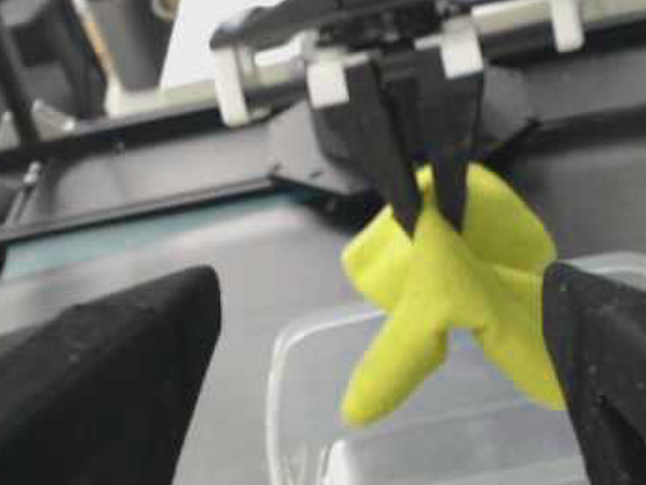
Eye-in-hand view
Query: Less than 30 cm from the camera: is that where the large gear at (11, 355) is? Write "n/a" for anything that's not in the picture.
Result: n/a
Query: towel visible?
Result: yep
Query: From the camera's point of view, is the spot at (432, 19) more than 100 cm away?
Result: nope
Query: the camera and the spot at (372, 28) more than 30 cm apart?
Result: yep
